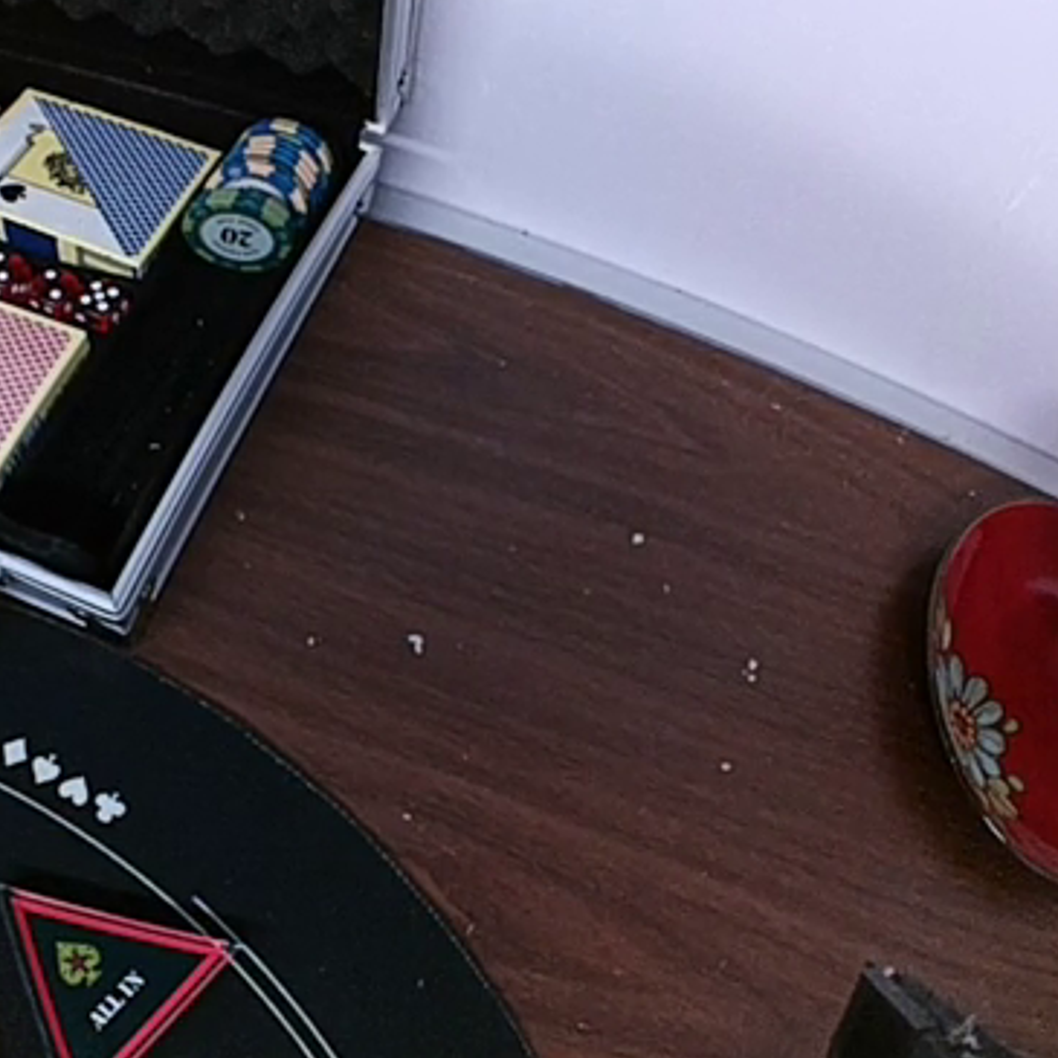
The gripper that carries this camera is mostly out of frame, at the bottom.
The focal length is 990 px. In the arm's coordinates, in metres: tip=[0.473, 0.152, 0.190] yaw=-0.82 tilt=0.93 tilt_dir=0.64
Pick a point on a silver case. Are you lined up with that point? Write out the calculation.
Silver case: at (242, 407)
Where the gripper would land, going straight down: (338, 1042)
Gap right in the image ≈ -0.036 m
Gap up in the image ≈ 0.188 m
Image right, in the arm's axes = (cos(yaw), sin(yaw)) = (cos(-0.82), sin(-0.82)) = (0.682, -0.731)
Image up, in the arm's axes = (-sin(yaw), cos(yaw)) = (0.731, 0.682)
Move = gap right × image right + gap up × image up = -0.036 × (0.682, -0.731) + 0.188 × (0.731, 0.682) = (0.113, 0.155) m
Target = tip + move = (0.473, 0.152) + (0.113, 0.155) = (0.586, 0.307) m
Length of the move = √(0.113² + 0.155²) = 0.192 m
Lined up (within 0.02 m)? 0.192 ≥ 0.02, so no
